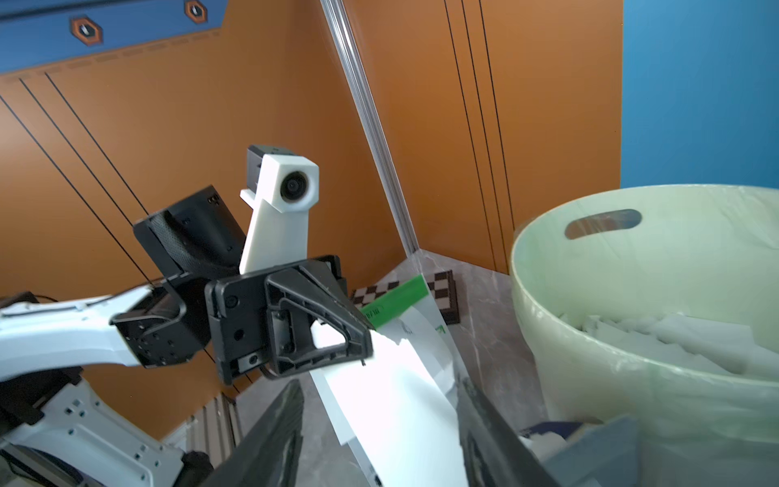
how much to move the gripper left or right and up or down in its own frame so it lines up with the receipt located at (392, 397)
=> right: 0.5 cm, then down: 4.7 cm
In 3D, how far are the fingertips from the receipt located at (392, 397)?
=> 5.7 cm
